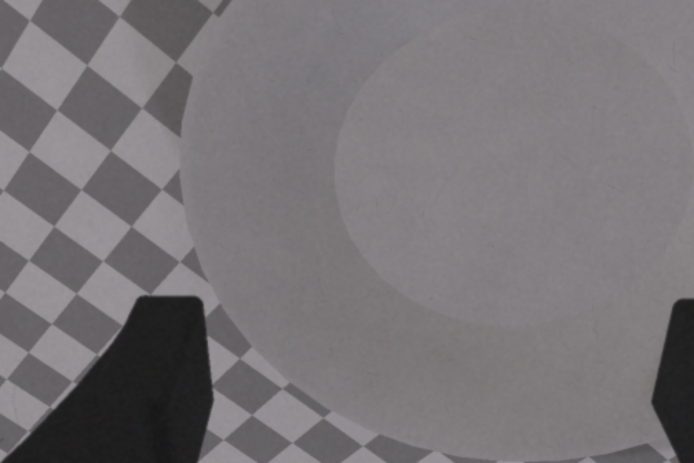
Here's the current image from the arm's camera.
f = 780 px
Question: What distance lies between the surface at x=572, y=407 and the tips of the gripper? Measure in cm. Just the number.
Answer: 12.1

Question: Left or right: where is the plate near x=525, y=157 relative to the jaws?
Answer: right

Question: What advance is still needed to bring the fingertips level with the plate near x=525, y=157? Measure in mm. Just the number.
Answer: 89

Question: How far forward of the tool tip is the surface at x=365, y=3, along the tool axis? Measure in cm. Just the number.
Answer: 8.5

